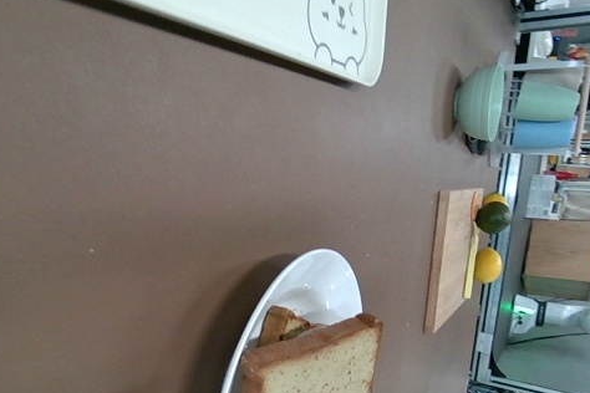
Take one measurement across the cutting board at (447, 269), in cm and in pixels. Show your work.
Actual size ≈ 23.9 cm
Edges: (439, 327), (460, 191)
Apparent size = sqrt((460 - 439)^2 + (327 - 191)^2) = 138 px
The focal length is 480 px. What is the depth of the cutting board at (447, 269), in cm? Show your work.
Depth = focal length * actual size / apparent size = 480 * 23.9 / 138 = 83.1 cm
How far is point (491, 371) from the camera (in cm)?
199.6
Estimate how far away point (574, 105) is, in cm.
95.0
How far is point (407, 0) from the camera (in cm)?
51.8
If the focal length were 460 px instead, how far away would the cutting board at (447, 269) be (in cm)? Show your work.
Depth = focal length * actual size / apparent size = 460 * 23.9 / 138 = 79.7 cm
